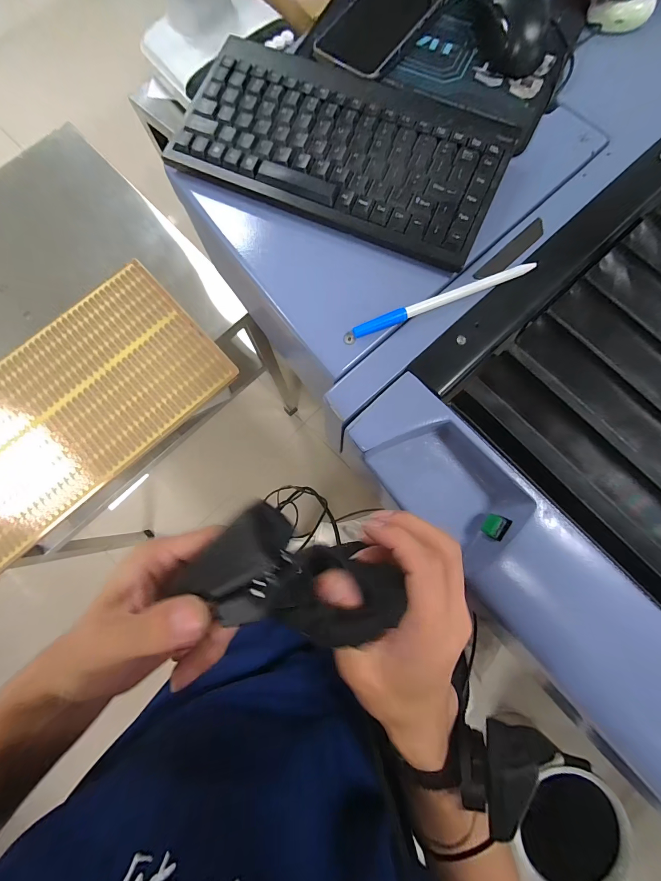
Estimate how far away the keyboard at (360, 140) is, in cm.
31.0
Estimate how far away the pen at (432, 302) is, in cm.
29.5
